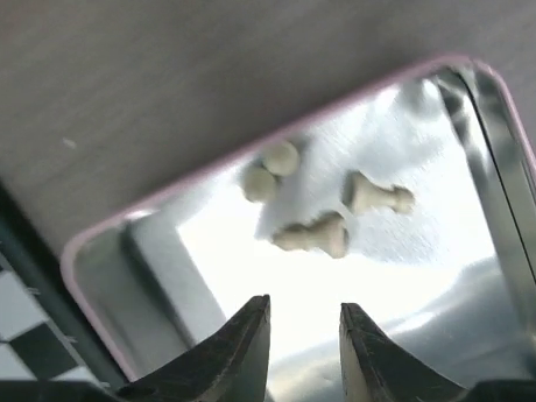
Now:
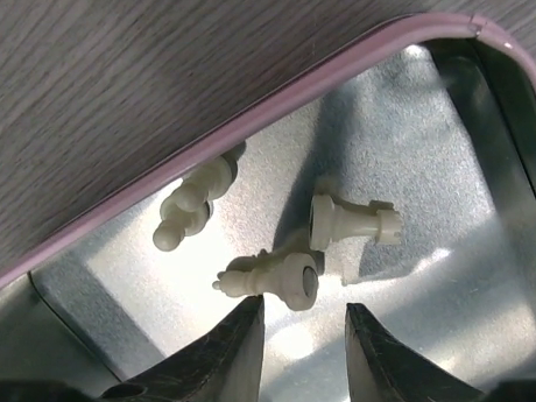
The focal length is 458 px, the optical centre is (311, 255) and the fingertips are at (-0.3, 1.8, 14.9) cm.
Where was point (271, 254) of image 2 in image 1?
[318, 221]
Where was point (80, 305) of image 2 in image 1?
[159, 255]
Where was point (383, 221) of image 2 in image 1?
[402, 198]
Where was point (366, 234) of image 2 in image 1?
[389, 206]
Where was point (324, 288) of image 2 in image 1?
[352, 254]
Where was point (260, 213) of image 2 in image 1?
[311, 189]
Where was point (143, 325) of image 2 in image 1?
[207, 278]
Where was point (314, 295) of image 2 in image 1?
[347, 252]
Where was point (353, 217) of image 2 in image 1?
[381, 193]
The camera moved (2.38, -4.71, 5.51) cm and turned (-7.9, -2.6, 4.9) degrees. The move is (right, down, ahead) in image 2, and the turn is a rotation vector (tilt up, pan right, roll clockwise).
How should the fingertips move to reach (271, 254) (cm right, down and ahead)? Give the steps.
In image 1: (318, 221)
Lens distortion: small
With the camera's turn undone = (318, 221) rotated by (7.9, 2.6, -4.9) degrees = (333, 155)
Shift in y = 155 - 254 = -99 px
Pixels from centre = 155 - 255 = -100 px
Depth = (focal length * move down - pixels from centre * move ahead) / shift = (458 * (-4.71) - (-100) * 5.51) / (-99) = (-2157.18 - (-551)) / (-99) = -1606.18 / (-99) = 16.2 cm
Right of the camera = (x - centre x) * depth / focal length = (271 - 311) * 16.2 / 458 = -1.4 cm
Down from the camera = (y - centre y) * depth / focal length = (254 - 255) * 16.2 / 458 = 0.0 cm
Offset = (right, down, depth) - fingertips = (-1.4, 0.0, 16.2) - (-0.3, 1.8, 14.9) = (-1.1, -1.8, 1.3) cm
Would the fingertips close on that exact spot? no
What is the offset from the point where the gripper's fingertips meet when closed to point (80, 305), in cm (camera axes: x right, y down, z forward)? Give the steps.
In image 1: (159, 255)
Lens distortion: small
With the camera's turn undone = (159, 255) rotated by (7.9, 2.6, -4.9) degrees = (179, 204)
Shift in y = 204 - 305 = -101 px
Pixels from centre = 204 - 255 = -51 px
Depth = (focal length * move down - pixels from centre * move ahead) / shift = (458 * (-4.71) - (-51) * 5.51) / (-101) = (-2157.18 - (-281.01)) / (-101) = -1876.17 / (-101) = 18.6 cm
Right of the camera = (x - centre x) * depth / focal length = (80 - 311) * 18.6 / 458 = -9.4 cm
Down from the camera = (y - centre y) * depth / focal length = (305 - 255) * 18.6 / 458 = 2.0 cm
Offset = (right, down, depth) - fingertips = (-9.4, 2.0, 18.6) - (-0.3, 1.8, 14.9) = (-9.1, 0.2, 3.7) cm
Would the fingertips close on that exact spot? no
